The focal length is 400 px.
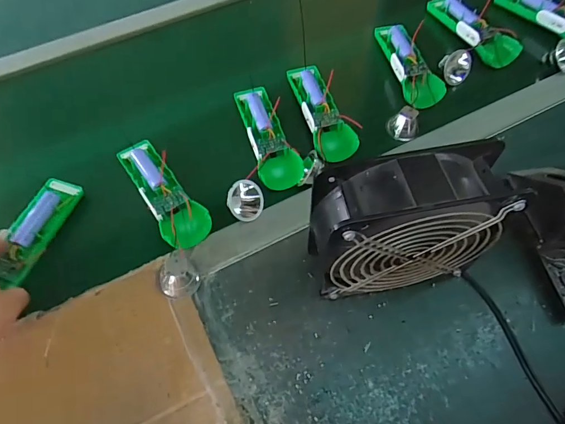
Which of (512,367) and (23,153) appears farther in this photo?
(23,153)

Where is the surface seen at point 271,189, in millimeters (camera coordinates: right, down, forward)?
(-12, -25, 447)

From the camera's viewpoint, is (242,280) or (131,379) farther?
(242,280)

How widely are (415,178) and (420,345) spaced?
0.565ft

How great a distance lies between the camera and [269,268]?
0.405 m

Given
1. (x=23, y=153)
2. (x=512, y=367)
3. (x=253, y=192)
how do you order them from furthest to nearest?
(x=23, y=153) > (x=253, y=192) > (x=512, y=367)

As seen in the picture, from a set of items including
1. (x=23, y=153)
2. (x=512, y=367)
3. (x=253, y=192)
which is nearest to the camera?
(x=512, y=367)

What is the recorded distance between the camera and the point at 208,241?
1.368 ft

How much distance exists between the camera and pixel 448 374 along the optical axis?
1.140 feet

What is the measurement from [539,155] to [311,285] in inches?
11.06

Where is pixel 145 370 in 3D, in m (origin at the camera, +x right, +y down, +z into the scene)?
(-0.124, 0.143, 0.356)

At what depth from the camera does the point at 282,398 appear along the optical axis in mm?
342

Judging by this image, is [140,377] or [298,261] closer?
[140,377]

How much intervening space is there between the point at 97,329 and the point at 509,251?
40.1cm

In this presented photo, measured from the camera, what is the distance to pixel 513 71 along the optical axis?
47.8cm

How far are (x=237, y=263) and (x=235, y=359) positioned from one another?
0.306 feet

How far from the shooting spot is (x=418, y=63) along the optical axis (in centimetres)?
48.9

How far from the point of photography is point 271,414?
0.335 meters

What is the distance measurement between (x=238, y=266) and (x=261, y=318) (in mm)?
59

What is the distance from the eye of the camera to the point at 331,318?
37.4 centimetres

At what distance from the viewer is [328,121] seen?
46.3 centimetres

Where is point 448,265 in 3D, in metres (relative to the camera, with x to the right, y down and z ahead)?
(0.146, 0.047, 0.352)

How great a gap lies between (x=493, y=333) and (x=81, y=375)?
371mm
